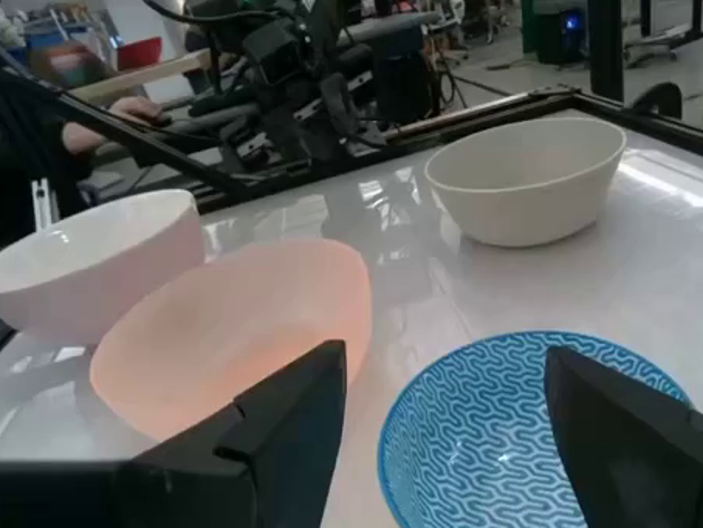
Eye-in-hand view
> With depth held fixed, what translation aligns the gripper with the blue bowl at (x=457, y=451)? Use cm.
1.9 centimetres right, then 11.9 centimetres down
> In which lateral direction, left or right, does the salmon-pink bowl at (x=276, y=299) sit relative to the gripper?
left
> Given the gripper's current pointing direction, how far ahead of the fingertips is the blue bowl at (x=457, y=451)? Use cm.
11.5 centimetres
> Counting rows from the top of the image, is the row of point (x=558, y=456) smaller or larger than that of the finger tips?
larger
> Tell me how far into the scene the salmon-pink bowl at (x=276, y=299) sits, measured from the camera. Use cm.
41.4 centimetres
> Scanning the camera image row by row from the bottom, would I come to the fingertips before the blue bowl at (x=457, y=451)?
no
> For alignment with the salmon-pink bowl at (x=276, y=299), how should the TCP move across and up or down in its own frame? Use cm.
11.2 centimetres left, then 10.7 centimetres down
